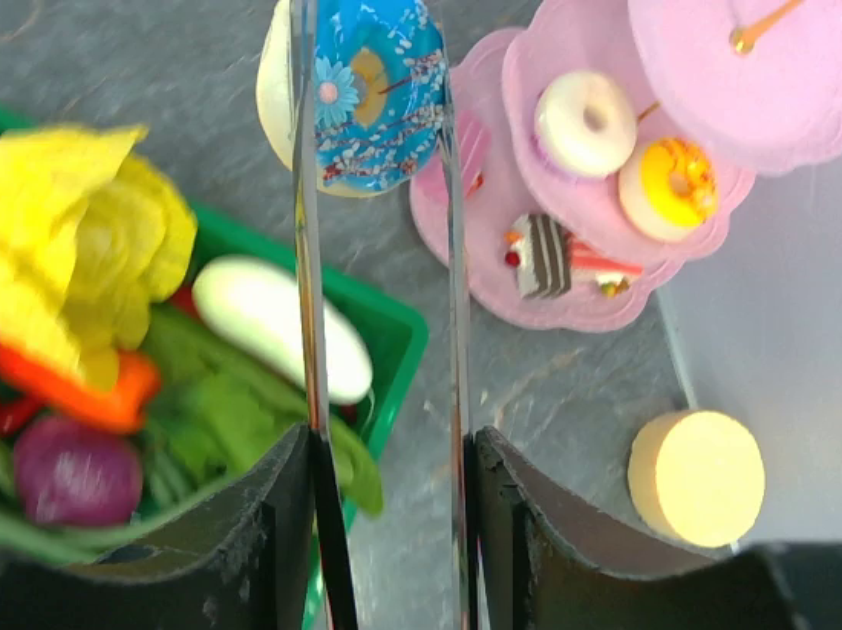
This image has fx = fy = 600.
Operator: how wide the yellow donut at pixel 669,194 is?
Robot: about 6.6 cm
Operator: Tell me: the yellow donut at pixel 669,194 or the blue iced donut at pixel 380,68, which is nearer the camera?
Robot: the blue iced donut
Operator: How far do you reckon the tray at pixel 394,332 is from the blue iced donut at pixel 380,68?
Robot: about 26.1 cm
